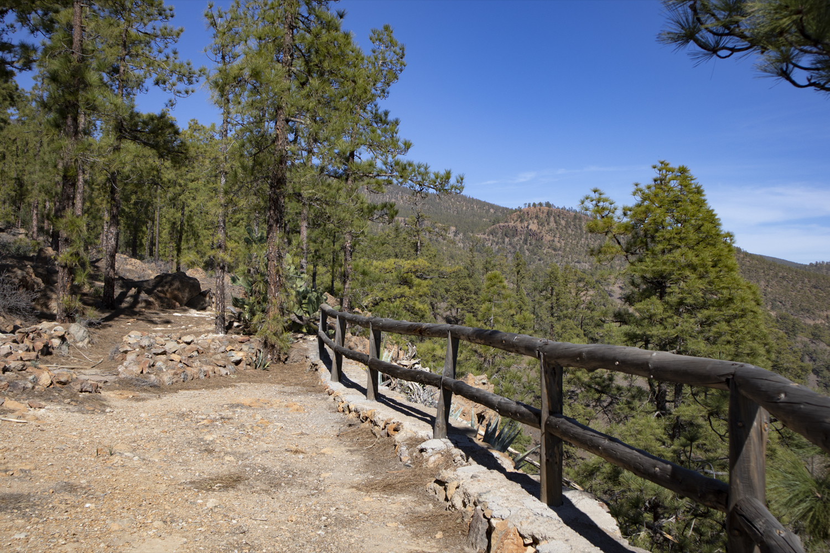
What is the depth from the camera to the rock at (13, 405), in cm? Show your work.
Opposite edges: (3, 402), (27, 409)
Physical span across the view: about 25.2 cm
Span in the image = sqrt((27 - 3)^2 + (409 - 402)^2) = 25 px
Focal length: about 460 px
Depth = focal length * physical span / span in the image = 460 * 25.2 / 25 = 463.7 cm
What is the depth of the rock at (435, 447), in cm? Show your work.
Opposite edges: (418, 452), (449, 440)
Physical span across the view: about 29.5 cm
Span in the image = sqrt((449 - 418)^2 + (452 - 440)^2) = 33 px
Depth = focal length * physical span / span in the image = 460 * 29.5 / 33 = 411.2 cm
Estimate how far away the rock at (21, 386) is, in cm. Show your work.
Opposite edges: (8, 386), (33, 386)
Physical span across the view: about 27.7 cm
Span in the image = 33 - 8 = 25 px
Depth = focal length * physical span / span in the image = 460 * 27.7 / 25 = 509.7 cm
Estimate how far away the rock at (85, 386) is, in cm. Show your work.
Opposite edges: (67, 385), (98, 386)
Physical span across the view: about 37.8 cm
Span in the image = sqrt((98 - 67)^2 + (386 - 385)^2) = 31 px
Depth = focal length * physical span / span in the image = 460 * 37.8 / 31 = 560.9 cm
